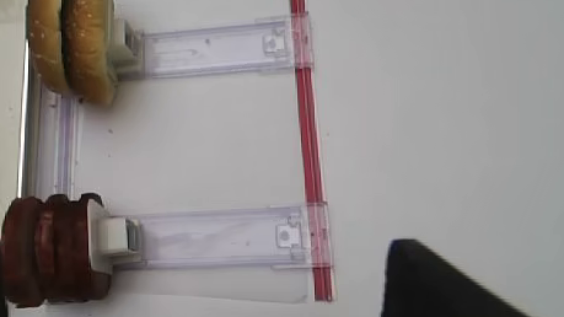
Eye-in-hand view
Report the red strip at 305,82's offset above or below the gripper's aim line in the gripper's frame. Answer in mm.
down by 49 millimeters
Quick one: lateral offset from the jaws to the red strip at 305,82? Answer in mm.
right by 75 millimeters
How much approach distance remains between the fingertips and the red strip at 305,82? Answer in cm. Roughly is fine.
approximately 28 centimeters
